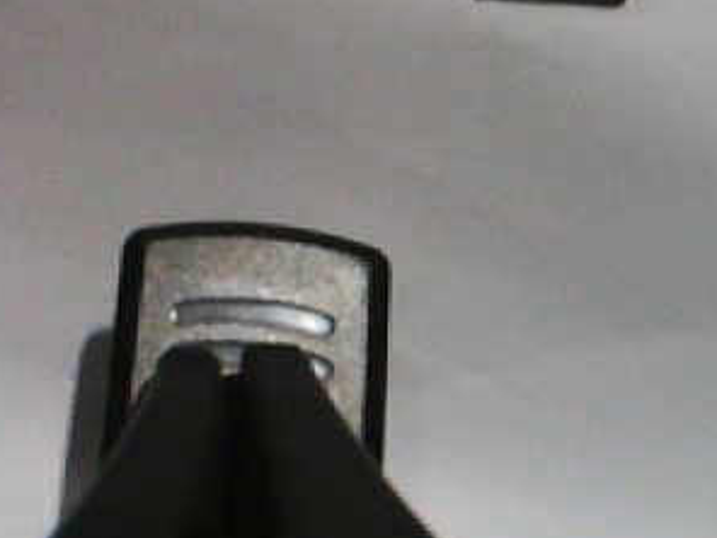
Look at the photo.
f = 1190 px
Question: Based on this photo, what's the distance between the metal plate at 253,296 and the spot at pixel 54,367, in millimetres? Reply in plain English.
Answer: distance from the metal plate at 253,296 to the spot at pixel 54,367 is roughly 61mm

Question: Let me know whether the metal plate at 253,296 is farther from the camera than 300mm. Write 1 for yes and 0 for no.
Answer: 0

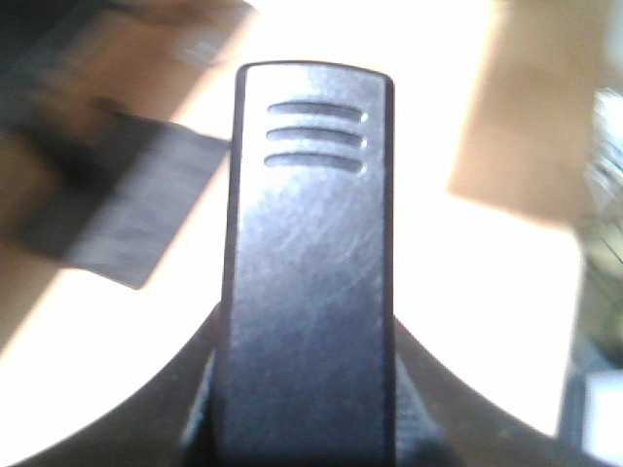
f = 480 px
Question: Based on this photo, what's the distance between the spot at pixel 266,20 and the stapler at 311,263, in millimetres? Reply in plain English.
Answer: distance from the spot at pixel 266,20 to the stapler at 311,263 is roughly 536mm

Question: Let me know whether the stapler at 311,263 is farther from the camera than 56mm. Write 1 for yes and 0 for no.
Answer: 1

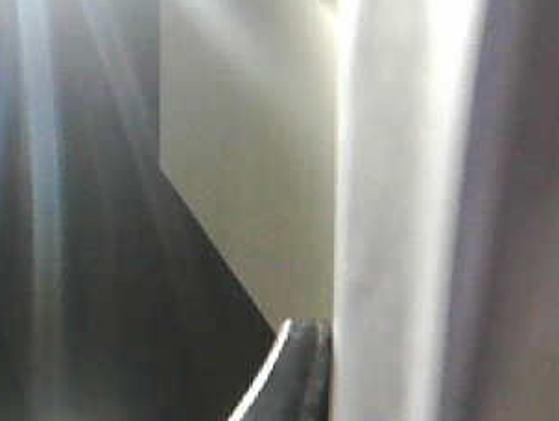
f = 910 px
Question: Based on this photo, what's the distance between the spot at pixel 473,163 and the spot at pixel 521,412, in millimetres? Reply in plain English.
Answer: distance from the spot at pixel 473,163 to the spot at pixel 521,412 is roughly 53mm

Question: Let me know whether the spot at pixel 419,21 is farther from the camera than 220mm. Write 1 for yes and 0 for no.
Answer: 0

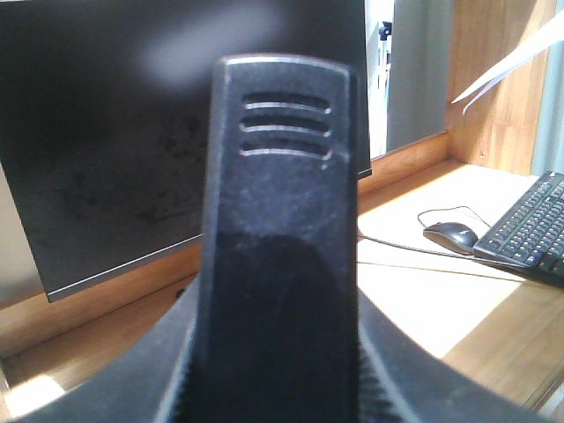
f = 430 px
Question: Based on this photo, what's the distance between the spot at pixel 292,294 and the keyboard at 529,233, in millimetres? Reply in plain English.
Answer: distance from the spot at pixel 292,294 to the keyboard at 529,233 is roughly 792mm

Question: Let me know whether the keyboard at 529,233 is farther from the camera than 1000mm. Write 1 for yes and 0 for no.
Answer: 0

